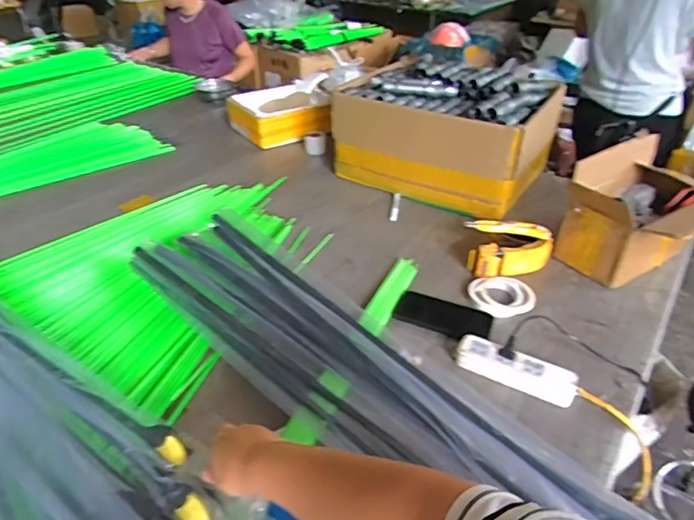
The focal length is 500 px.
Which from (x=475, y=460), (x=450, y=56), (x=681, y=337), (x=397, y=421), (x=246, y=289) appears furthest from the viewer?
(x=450, y=56)

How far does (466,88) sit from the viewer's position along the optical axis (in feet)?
3.674

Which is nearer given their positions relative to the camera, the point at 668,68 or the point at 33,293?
the point at 33,293

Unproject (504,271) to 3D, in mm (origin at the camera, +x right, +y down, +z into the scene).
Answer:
(287, 21, 912)

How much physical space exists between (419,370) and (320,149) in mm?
803

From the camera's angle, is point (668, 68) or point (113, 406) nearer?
point (113, 406)

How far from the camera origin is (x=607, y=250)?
86.5 centimetres

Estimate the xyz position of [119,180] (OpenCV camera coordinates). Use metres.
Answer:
(-0.576, -0.201, 1.270)

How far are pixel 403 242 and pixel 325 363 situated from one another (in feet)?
1.307

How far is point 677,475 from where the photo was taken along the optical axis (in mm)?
1237

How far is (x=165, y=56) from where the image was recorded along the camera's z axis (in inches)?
87.23

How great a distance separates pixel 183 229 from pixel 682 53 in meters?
1.299

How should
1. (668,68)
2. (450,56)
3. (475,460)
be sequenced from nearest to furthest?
1. (475,460)
2. (668,68)
3. (450,56)

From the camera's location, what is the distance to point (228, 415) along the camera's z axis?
0.693 metres

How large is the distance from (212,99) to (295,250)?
34.71 inches

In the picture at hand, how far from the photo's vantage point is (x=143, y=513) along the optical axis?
52.2 centimetres

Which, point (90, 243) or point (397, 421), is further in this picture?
point (90, 243)

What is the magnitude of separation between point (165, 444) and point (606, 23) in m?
1.468

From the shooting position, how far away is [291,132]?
1.362 m

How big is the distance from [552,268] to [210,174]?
83.1cm

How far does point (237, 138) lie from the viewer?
4.657 feet

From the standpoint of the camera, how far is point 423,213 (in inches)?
43.78

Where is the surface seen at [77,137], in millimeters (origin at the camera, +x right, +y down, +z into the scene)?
(-750, -340, 1397)
